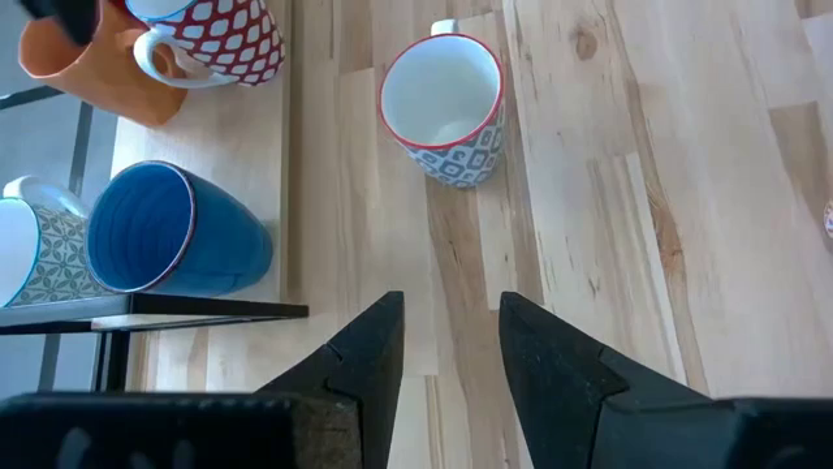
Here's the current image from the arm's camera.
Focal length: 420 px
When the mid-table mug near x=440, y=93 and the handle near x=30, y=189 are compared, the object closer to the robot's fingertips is the mid-table mug.
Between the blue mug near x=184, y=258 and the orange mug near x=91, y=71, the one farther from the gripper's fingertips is the orange mug.
